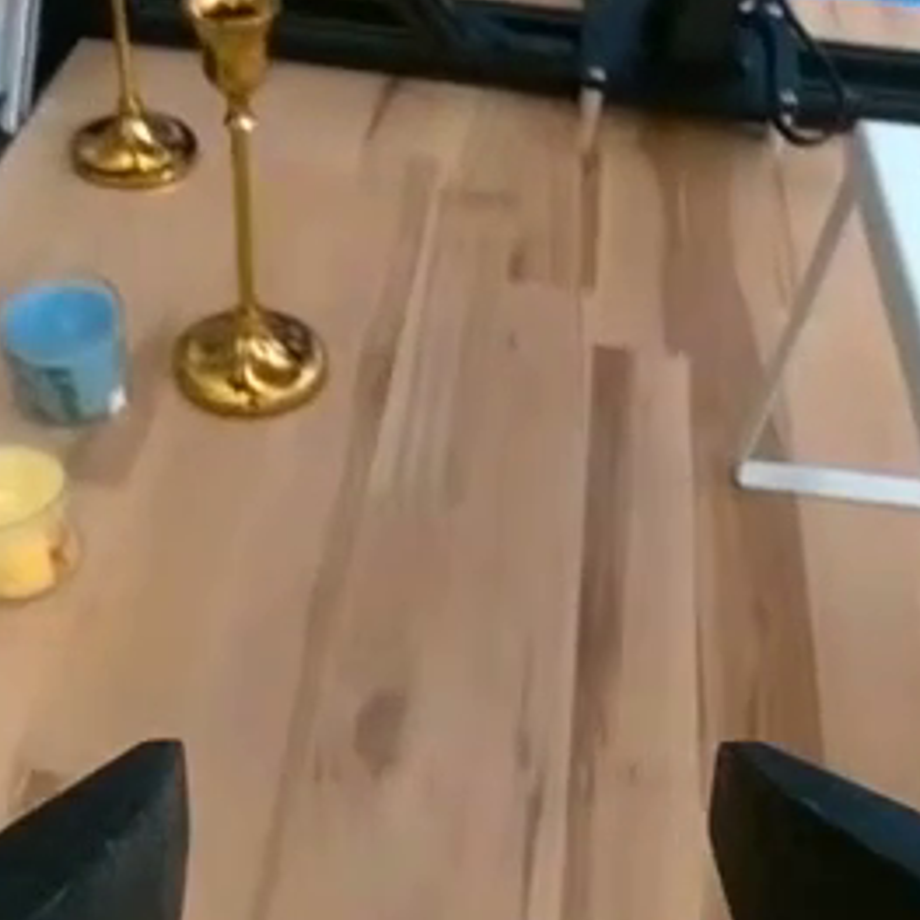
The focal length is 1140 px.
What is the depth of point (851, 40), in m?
0.72
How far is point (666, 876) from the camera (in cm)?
36.2
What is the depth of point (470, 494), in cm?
46.4
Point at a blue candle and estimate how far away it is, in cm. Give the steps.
Pixel: (57, 348)
Edge pixels: (62, 281), (62, 425)
Apparent span = 425 − 281 = 144 px
True span ≈ 6.0 cm
Distance from the camera = focal length × true span / apparent span = 1140 × 6.0 / 144 = 47.5 cm
